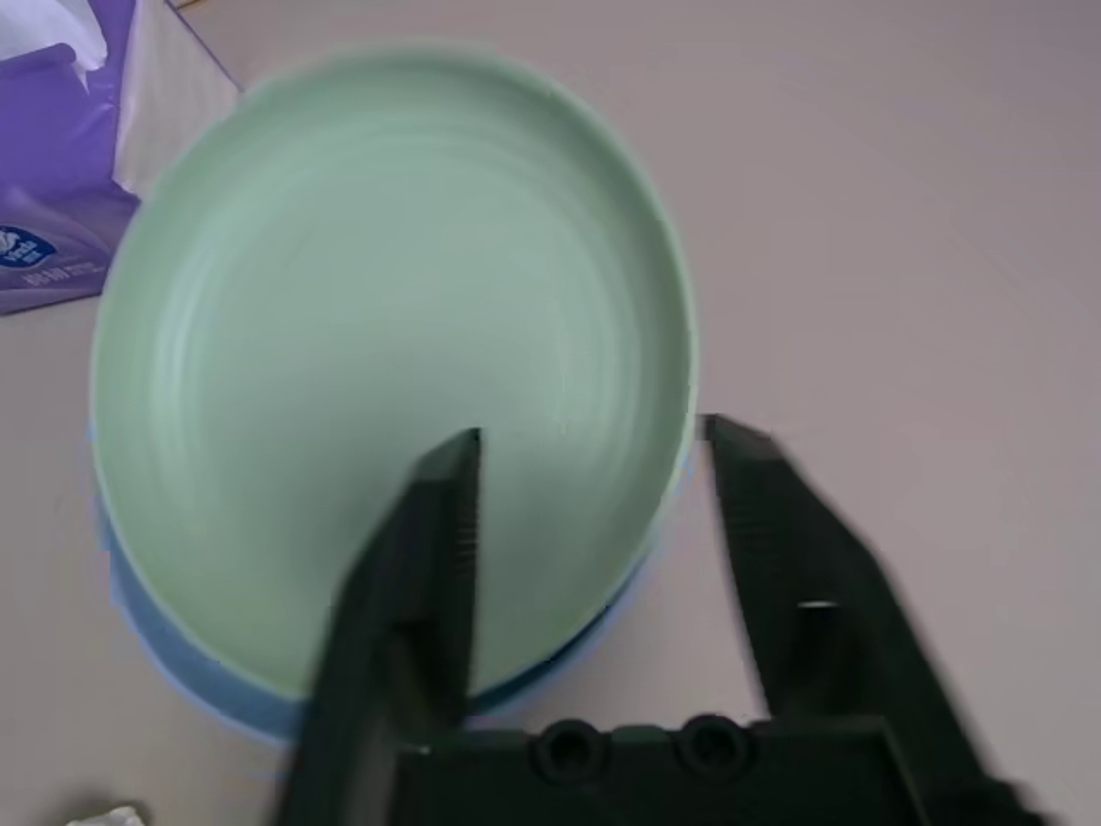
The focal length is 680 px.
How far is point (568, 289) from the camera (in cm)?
21.3
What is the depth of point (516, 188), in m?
0.220
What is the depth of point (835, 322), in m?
0.206
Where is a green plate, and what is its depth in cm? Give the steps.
Position in the image: (387, 345)
Edge pixels: (92, 425), (696, 351)
Size in pixels = sqrt((696 - 92)^2 + (425 - 351)^2) = 609 px
Physical size: about 19.2 cm
Depth = focal length * physical size / size in pixels = 680 * 19.2 / 609 = 21.4 cm
